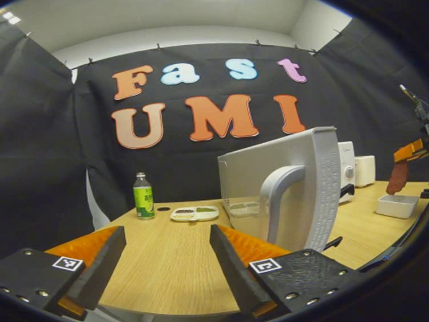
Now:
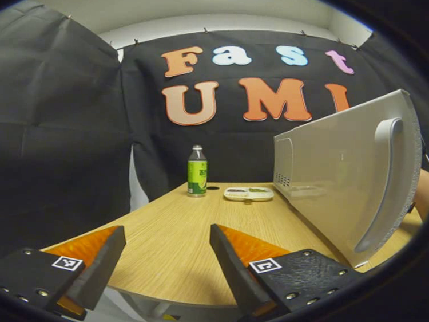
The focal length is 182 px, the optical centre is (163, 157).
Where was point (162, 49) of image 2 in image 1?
[113, 69]
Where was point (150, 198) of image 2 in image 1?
[110, 219]
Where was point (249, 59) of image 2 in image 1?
[197, 77]
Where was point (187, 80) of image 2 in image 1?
[135, 102]
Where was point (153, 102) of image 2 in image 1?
[104, 126]
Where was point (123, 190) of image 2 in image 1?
[83, 213]
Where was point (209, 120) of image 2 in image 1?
[156, 142]
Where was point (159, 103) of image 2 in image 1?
[110, 127]
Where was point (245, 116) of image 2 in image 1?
[192, 136]
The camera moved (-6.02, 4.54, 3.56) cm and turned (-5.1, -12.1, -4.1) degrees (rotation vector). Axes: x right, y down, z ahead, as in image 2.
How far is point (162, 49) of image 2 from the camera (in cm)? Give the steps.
Same point in image 1: (113, 69)
Lens distortion: too large to triangulate
Depth by eye ≈ 113.1 cm
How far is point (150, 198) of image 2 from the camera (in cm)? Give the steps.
Same point in image 1: (110, 219)
Lens distortion: too large to triangulate
Depth by eye ≈ 112.2 cm
